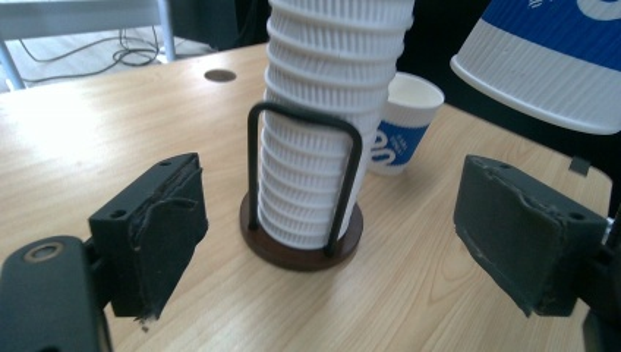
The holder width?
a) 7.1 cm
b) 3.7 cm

a

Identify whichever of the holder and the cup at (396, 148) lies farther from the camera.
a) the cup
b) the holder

a

